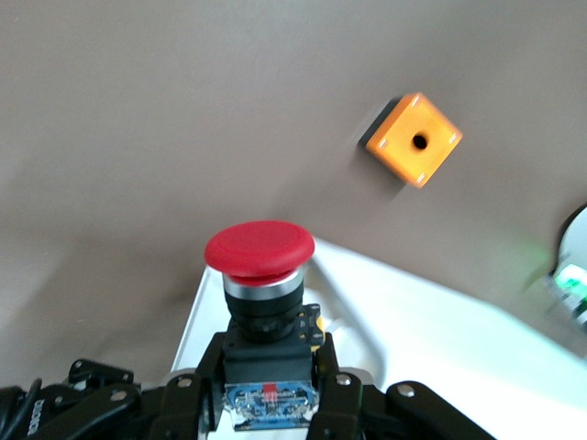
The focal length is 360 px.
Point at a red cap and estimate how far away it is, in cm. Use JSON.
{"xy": [261, 252], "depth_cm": 12.1}
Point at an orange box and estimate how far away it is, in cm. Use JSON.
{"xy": [410, 137], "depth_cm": 39.8}
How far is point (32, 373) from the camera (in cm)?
45.6
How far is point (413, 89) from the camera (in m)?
0.446
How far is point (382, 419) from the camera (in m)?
0.104
